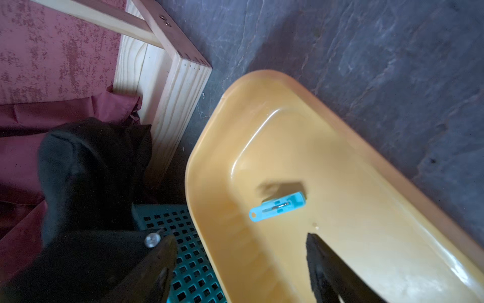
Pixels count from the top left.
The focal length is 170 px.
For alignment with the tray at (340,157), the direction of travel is right.
